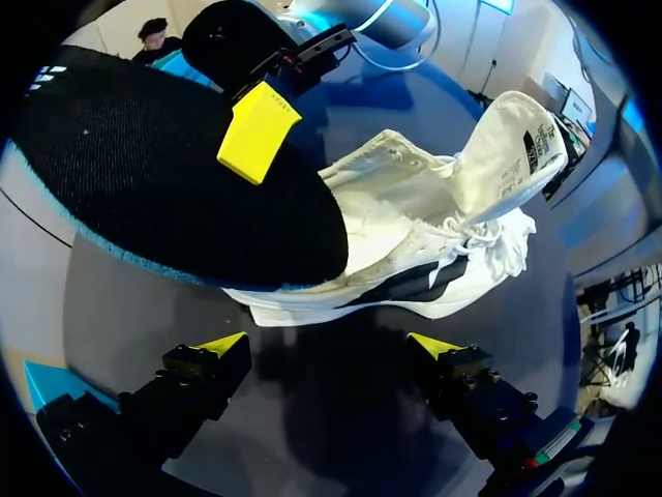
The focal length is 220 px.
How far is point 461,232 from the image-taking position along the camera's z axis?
100mm

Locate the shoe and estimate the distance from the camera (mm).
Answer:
(414, 260), 97 mm

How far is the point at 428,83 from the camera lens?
0.344 meters

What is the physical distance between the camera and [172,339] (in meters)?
0.174

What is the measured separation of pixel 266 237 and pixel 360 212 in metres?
0.111

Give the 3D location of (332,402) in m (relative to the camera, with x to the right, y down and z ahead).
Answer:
(0.003, 0.127, 0.156)

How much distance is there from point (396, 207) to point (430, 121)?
0.238 m

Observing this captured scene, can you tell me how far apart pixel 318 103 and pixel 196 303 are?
0.340 metres

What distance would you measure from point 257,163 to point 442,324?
19.5cm

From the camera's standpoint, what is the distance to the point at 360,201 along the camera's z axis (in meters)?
0.157

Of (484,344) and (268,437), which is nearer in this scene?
(268,437)

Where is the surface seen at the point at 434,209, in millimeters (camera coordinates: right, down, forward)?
(86, -36, 161)

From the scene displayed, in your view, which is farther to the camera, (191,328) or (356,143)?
(356,143)

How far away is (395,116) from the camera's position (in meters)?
0.283

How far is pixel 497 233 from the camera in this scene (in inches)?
4.06

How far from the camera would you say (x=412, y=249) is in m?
0.089

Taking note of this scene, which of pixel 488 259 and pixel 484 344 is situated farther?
pixel 484 344

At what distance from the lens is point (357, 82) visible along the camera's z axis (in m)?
0.331
